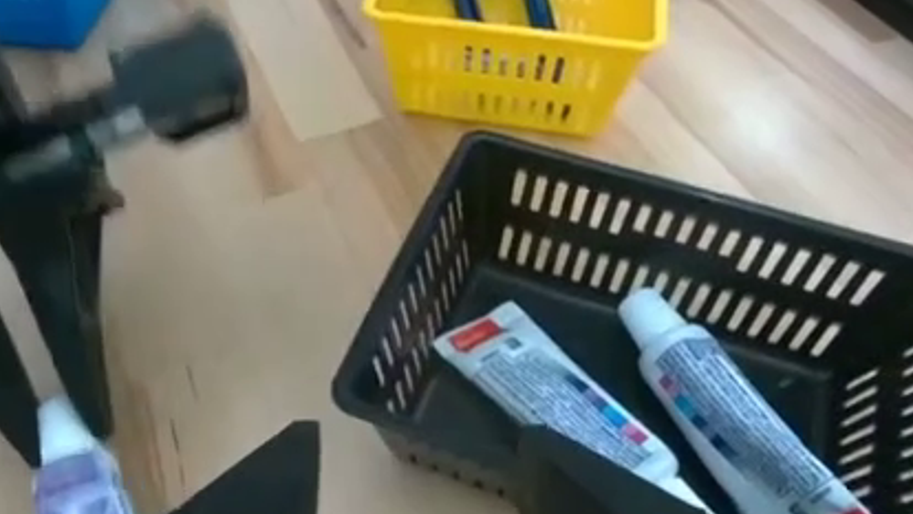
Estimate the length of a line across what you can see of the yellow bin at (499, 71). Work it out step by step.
Actual size ~ 10.6 cm
Edges: (380, 29), (667, 29)
Size in the image = 667 - 380 = 287 px
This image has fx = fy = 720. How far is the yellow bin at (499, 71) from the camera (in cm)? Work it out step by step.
Depth = focal length * actual size / size in the image = 720 * 10.6 / 287 = 26.6 cm
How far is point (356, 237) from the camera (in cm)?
28.5
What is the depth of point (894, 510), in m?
0.188
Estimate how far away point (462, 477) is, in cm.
21.8
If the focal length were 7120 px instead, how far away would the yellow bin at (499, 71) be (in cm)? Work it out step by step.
Depth = focal length * actual size / size in the image = 7120 * 10.6 / 287 = 263.0 cm
